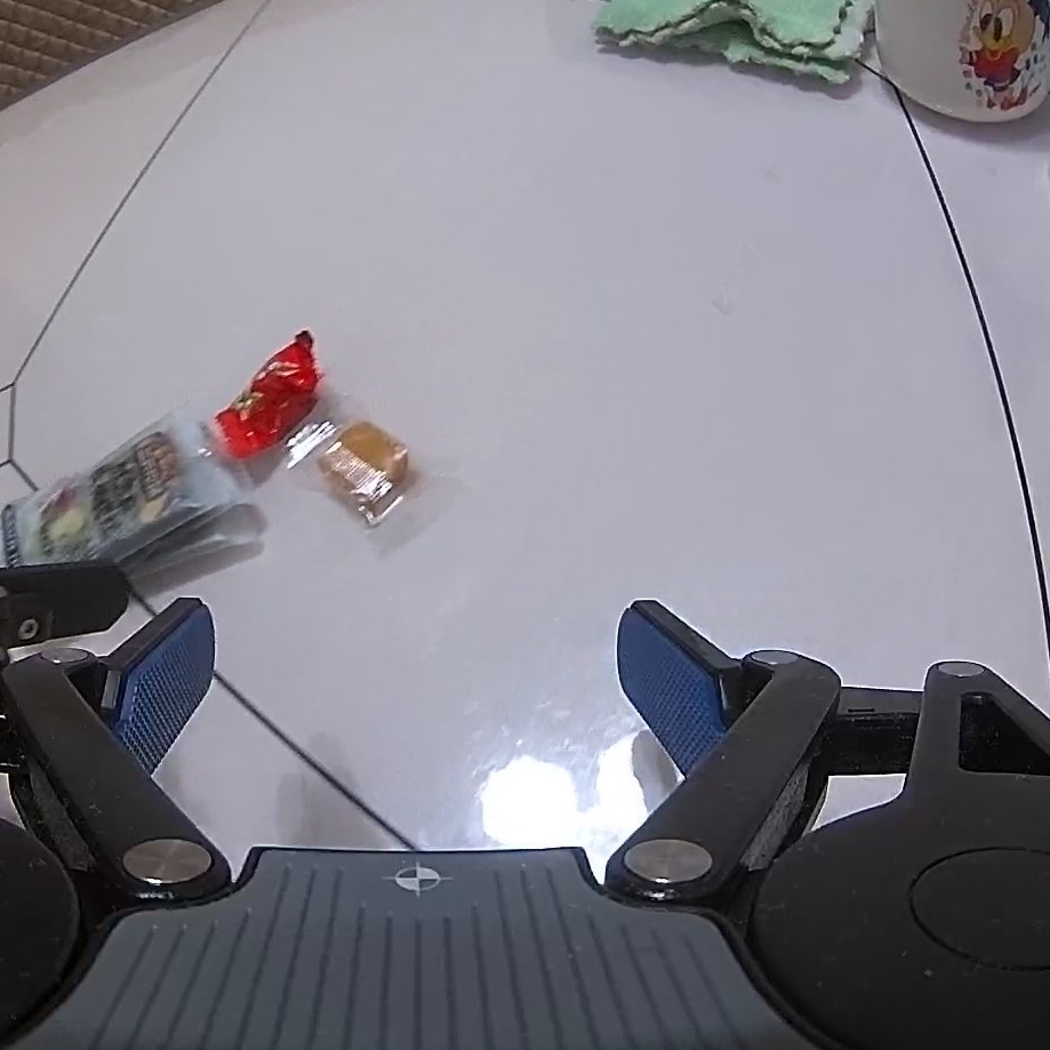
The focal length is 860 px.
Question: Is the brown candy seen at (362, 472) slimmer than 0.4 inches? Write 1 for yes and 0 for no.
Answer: 0

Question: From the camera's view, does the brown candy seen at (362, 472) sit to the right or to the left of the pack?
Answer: right

